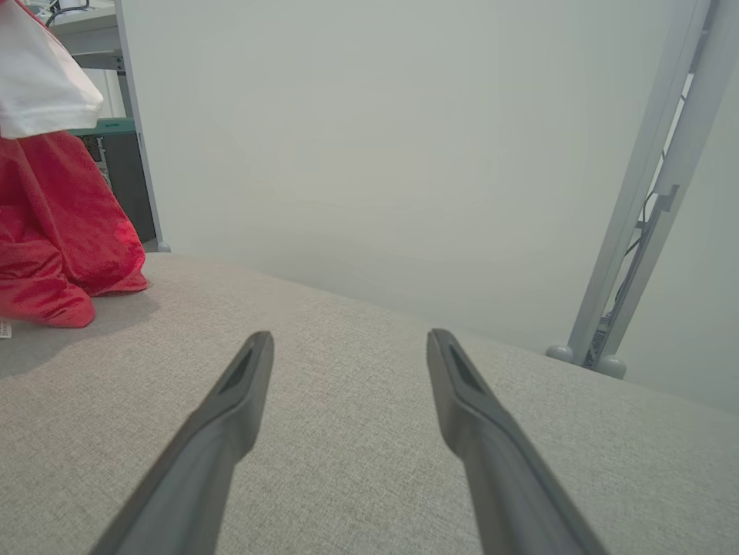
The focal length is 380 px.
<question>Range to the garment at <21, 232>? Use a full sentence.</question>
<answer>Measured from the camera, the garment at <21, 232> is 297mm away.</answer>
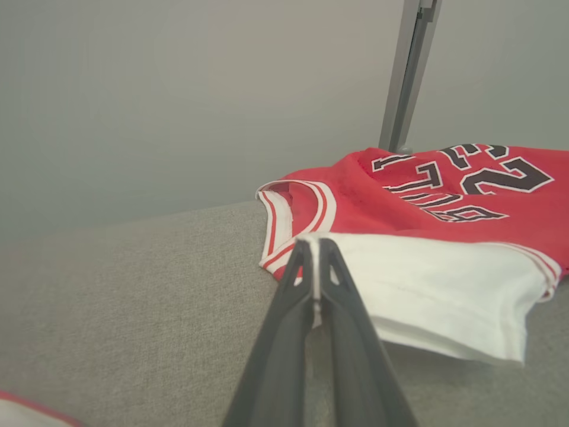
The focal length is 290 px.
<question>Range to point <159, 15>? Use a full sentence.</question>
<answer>Measured from the camera, point <159, 15> is 364mm away.</answer>
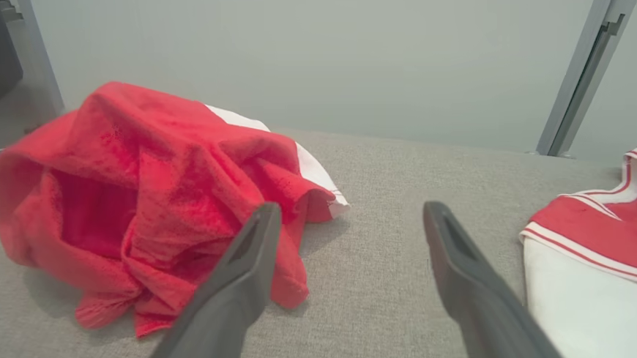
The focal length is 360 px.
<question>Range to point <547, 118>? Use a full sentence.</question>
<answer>Measured from the camera, point <547, 118> is 630mm away.</answer>
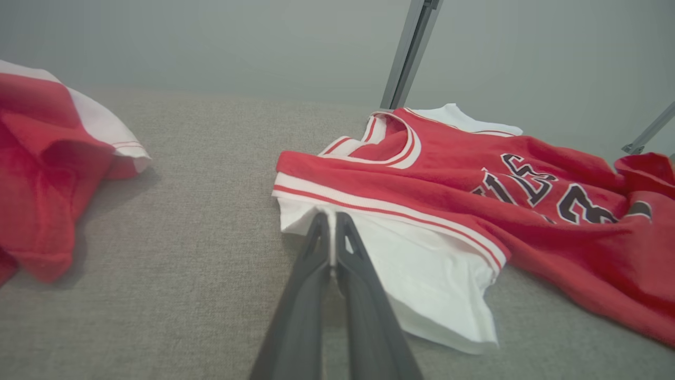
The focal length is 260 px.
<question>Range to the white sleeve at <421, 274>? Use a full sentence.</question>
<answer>Measured from the camera, the white sleeve at <421, 274> is 144mm away.</answer>
